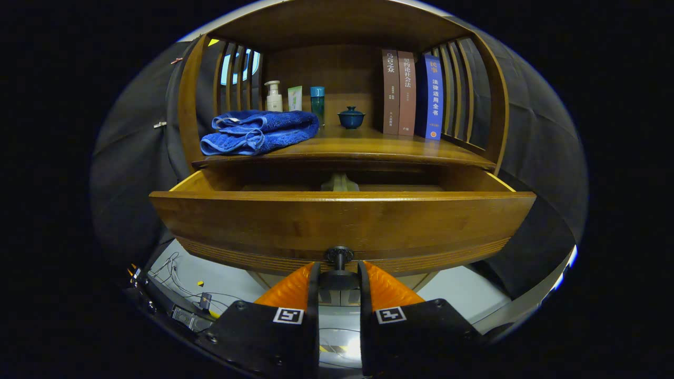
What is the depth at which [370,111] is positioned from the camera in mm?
472

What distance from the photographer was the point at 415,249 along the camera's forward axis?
0.15 m

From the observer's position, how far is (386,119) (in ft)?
1.13

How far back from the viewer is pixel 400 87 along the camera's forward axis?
0.30 metres

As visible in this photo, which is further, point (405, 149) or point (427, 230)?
point (405, 149)

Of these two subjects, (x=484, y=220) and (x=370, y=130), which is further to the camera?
(x=370, y=130)

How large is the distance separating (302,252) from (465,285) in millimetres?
915

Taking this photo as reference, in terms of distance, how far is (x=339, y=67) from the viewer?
387mm

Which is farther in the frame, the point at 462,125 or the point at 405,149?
the point at 462,125

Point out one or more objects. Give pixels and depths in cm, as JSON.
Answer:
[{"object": "countertop", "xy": [368, 147], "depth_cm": 23.3}, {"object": "dark round knob", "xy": [339, 256], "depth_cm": 13.4}, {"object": "drawer", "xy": [342, 221], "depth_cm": 13.0}]

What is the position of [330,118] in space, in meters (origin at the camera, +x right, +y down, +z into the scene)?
(-0.033, -0.282, 0.489)

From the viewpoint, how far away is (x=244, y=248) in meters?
0.15

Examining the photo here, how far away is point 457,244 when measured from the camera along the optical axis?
148mm

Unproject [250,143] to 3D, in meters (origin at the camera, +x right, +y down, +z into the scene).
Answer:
(-0.114, -0.076, 0.188)

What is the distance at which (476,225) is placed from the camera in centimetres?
13.6

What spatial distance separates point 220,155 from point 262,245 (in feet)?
0.64

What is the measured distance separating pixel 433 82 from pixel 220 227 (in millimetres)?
481

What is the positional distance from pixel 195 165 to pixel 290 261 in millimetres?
252
